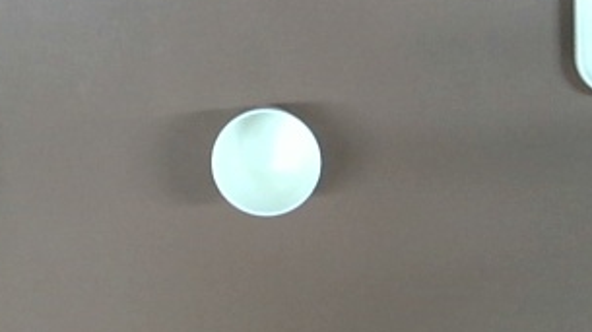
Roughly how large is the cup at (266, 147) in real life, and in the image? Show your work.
Actual span ~ 7.6 cm
Edge pixels: (266, 107), (266, 216)
Span in pixels = 216 - 107 = 109 px
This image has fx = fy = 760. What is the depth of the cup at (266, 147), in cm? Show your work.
Depth = focal length * actual span / span in pixels = 760 * 7.6 / 109 = 53.0 cm
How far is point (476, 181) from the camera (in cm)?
61.4
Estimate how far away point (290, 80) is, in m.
0.61
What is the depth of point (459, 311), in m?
0.63
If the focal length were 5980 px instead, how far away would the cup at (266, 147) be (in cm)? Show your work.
Depth = focal length * actual span / span in pixels = 5980 * 7.6 / 109 = 417.0 cm
